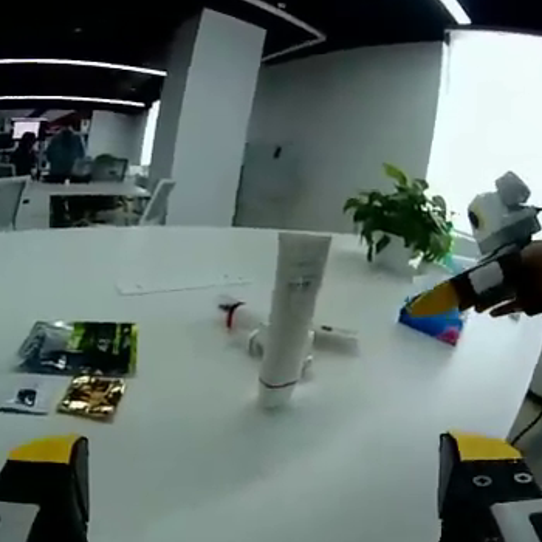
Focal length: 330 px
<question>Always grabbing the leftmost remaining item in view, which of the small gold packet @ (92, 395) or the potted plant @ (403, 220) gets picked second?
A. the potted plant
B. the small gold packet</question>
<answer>A</answer>
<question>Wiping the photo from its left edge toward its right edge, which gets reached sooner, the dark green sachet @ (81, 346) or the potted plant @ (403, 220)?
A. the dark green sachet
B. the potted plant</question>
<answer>A</answer>
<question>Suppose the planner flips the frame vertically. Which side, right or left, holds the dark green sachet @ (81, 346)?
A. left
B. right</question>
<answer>A</answer>
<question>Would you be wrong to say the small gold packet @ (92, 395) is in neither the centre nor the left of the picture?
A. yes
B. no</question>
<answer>A</answer>
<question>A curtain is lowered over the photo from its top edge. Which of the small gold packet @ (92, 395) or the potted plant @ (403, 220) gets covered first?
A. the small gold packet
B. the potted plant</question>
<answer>B</answer>
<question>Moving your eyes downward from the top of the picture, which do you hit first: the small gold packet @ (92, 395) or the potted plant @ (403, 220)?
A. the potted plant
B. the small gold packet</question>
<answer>A</answer>
